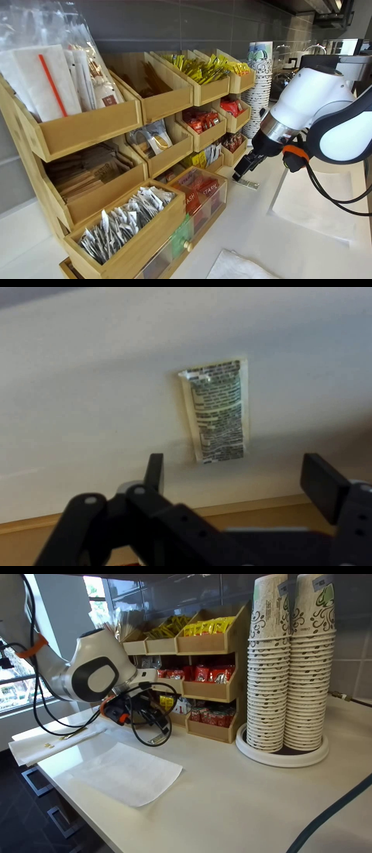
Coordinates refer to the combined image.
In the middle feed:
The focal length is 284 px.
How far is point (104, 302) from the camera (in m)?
0.121
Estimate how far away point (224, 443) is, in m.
0.189
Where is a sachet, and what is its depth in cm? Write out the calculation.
Location: (221, 411)
Edge pixels: (188, 418), (247, 406)
Apparent size = √((247 − 188)² + (418 − 406)²) = 60 px
Real size ≈ 3.6 cm
Depth = focal length × real size / apparent size = 284 × 3.6 / 60 = 17.0 cm
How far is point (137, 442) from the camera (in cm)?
18.5
